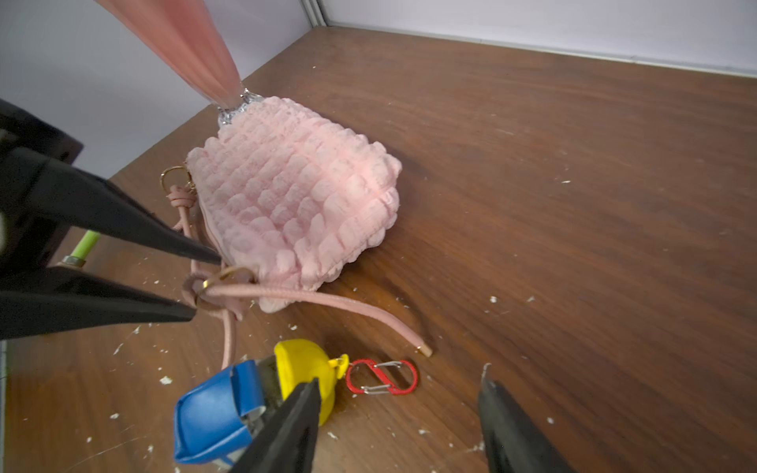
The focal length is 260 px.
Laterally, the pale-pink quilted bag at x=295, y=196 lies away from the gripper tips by 3.7 inches left.
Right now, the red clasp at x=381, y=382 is 4.7 inches from the gripper tips.
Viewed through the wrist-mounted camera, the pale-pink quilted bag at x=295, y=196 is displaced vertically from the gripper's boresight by 0.2 inches up.
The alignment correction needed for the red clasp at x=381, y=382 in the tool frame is 0.3 inches left and 3.7 inches down.
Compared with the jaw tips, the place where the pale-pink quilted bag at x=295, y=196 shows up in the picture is higher.
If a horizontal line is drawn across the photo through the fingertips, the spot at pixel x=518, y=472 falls below it.
